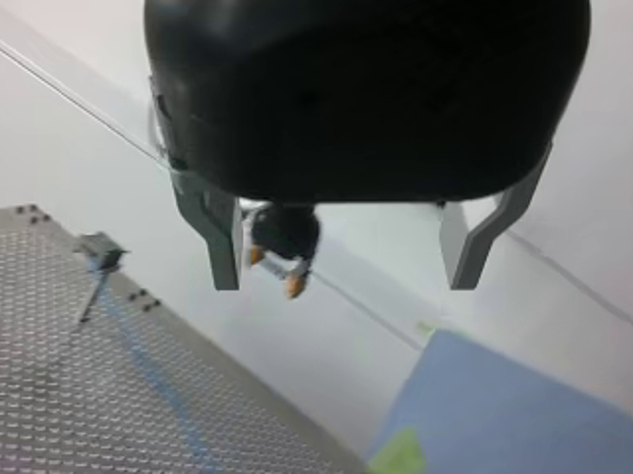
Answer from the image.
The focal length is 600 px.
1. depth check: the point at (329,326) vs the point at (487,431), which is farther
The point at (329,326).
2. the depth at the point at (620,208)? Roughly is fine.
1.3 m.
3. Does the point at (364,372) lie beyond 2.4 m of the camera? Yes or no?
No.
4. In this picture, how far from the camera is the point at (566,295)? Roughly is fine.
1.4 m.
